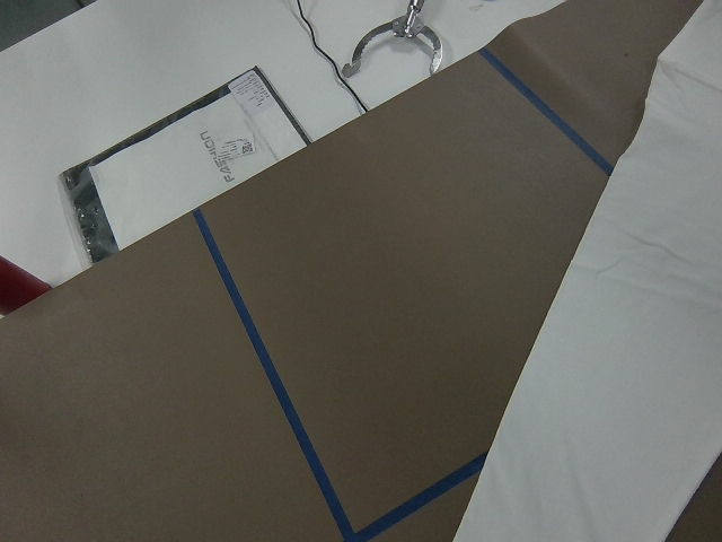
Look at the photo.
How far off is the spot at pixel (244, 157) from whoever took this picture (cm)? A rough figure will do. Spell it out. Seventy-eight centimetres.
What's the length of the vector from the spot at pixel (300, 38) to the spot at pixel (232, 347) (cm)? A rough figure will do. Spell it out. Fifty-eight centimetres.
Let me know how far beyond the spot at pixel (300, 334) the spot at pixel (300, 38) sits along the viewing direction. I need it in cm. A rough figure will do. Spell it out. Thirty-five centimetres.
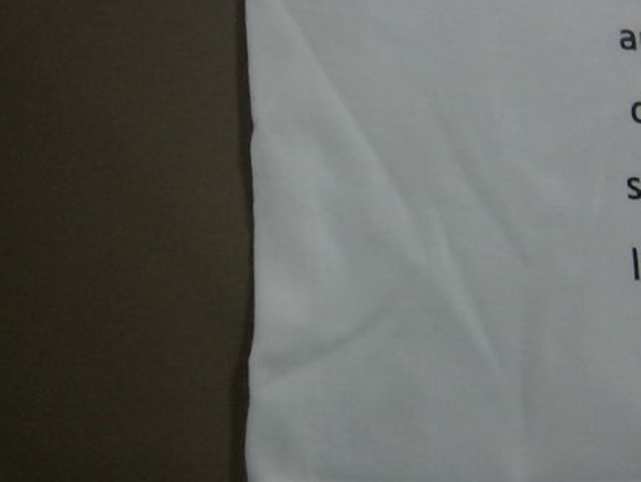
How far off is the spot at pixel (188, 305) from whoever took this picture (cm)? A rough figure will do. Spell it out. Seventeen centimetres.
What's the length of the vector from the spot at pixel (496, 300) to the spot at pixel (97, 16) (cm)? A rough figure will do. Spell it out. Twelve centimetres.
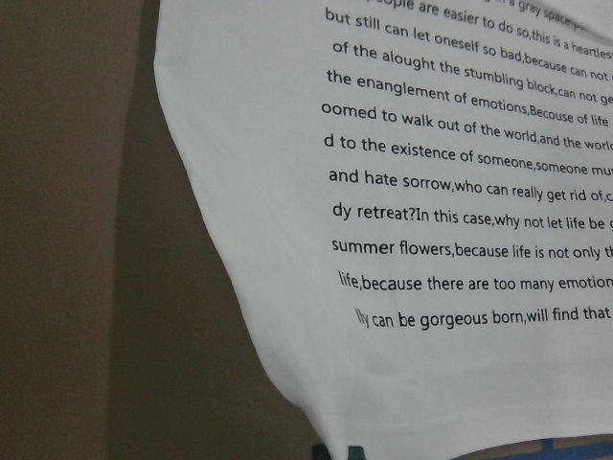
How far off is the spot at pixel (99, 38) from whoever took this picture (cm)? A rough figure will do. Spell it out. Twenty-five centimetres.
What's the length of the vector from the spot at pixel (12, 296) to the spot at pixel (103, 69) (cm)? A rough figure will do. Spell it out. Thirteen centimetres.
